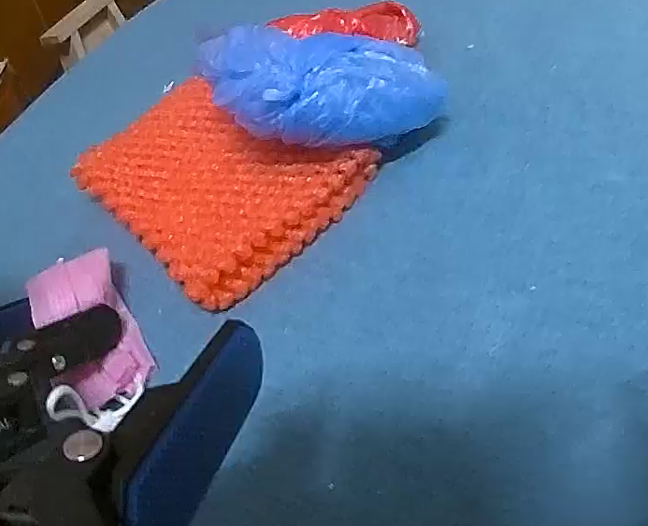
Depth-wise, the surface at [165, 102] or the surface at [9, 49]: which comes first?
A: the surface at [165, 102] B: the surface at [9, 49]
A: the surface at [165, 102]
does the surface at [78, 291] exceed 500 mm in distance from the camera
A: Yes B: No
B: No
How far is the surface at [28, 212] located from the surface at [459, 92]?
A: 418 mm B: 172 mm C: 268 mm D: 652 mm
C: 268 mm
